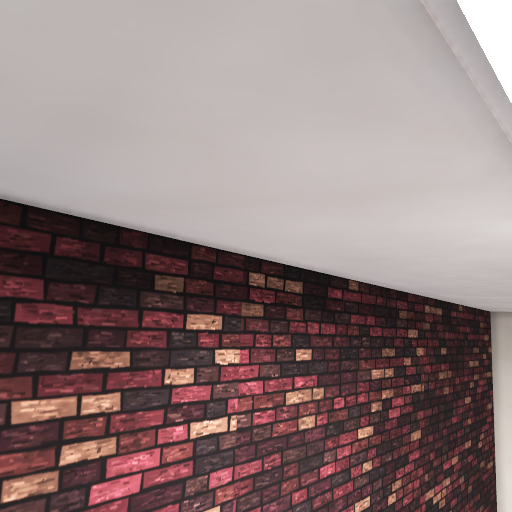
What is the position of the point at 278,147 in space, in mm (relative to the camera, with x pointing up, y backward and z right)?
(82, -367, 17)

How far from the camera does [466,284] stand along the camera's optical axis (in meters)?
1.237

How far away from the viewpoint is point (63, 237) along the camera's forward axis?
613 millimetres

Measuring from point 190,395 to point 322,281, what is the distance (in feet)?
1.513

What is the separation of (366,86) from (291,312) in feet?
2.510

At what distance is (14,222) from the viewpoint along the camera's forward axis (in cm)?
56.6

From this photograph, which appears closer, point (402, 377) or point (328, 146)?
point (328, 146)

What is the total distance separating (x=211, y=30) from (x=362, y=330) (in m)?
1.116

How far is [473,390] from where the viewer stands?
6.709 ft

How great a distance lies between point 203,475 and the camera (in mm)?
779

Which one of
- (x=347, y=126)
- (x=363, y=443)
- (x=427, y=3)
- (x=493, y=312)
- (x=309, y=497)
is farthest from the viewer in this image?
(x=493, y=312)

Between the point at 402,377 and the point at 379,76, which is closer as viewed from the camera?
the point at 379,76

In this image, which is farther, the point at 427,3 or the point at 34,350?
the point at 34,350

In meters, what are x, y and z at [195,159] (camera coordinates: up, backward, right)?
(0.080, -0.400, -0.050)

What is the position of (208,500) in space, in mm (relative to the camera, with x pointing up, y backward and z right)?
(-396, -784, -77)

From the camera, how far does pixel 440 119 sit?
309mm

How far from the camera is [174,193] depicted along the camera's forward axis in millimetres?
504

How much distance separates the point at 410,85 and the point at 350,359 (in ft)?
3.294

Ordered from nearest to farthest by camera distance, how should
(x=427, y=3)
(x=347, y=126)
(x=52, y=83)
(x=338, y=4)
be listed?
(x=427, y=3), (x=338, y=4), (x=52, y=83), (x=347, y=126)

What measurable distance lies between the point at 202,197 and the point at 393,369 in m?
1.070

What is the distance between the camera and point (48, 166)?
0.433 meters

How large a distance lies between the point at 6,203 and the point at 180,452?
17.40 inches

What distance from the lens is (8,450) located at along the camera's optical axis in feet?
1.785
